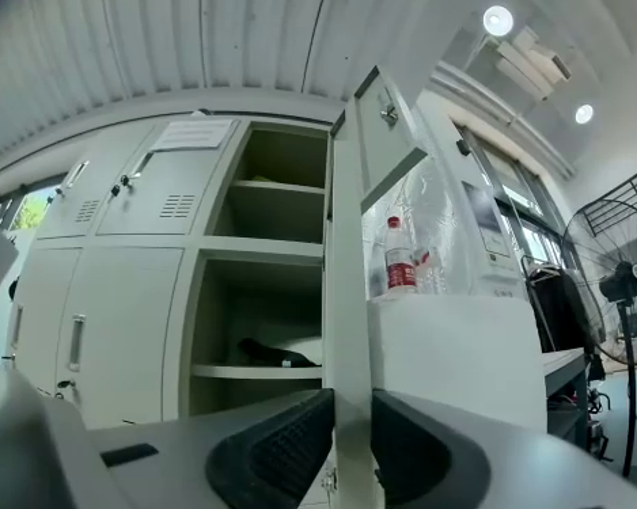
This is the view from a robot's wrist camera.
The camera is separated from pixel [467, 225] by 1.21m.
The distance between the lens and pixel [529, 166] is 3.21m.
Of pixel [515, 135] and pixel [192, 148], the camera is farther from pixel [515, 135].
Seen from the camera, pixel [538, 219] lies at a depth of 2.16m.
Taking depth into account, pixel [467, 225] and pixel [515, 135] are 4.21m apart.
The camera is separated from pixel [200, 319] by 0.40m.
